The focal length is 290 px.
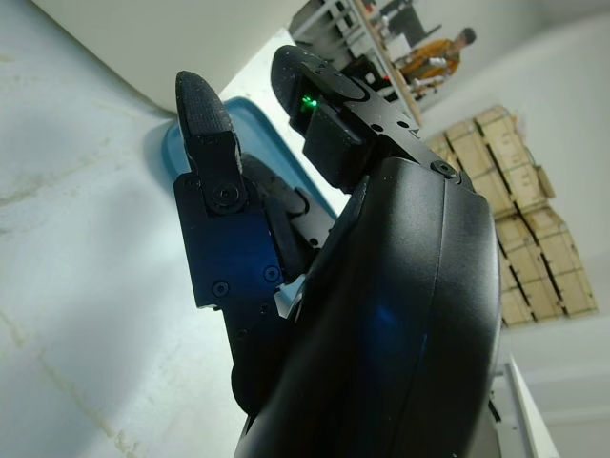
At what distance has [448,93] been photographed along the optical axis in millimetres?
3699

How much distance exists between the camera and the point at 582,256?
10.099ft

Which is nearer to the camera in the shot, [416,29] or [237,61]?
[237,61]

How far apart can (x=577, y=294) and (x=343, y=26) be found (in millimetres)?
4156

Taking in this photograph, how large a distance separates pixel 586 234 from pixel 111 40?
4.373 m

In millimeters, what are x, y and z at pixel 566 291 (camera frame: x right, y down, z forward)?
(3031, 751, 3131)

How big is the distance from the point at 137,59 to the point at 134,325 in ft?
0.560

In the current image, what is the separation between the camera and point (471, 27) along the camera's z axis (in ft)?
11.085

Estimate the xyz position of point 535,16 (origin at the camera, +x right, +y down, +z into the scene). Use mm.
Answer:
(2759, -2381, 3167)

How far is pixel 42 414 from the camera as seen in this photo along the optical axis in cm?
11.8

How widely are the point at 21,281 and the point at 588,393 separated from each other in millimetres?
4606

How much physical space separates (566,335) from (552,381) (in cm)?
54.3

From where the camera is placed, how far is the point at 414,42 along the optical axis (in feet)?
11.624

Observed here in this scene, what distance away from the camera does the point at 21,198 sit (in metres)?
0.140

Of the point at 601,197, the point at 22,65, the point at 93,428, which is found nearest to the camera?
the point at 93,428

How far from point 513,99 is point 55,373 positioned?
14.356 ft

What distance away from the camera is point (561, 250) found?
3.132 m

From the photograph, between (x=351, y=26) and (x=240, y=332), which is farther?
(x=351, y=26)

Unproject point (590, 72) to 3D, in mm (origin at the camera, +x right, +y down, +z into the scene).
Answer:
(3177, -1634, 2936)

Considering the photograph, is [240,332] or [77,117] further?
[77,117]

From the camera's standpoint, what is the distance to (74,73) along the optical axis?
0.183 meters

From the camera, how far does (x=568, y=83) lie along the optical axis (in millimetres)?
3039

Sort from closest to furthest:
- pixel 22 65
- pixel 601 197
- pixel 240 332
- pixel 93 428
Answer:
pixel 240 332, pixel 93 428, pixel 22 65, pixel 601 197
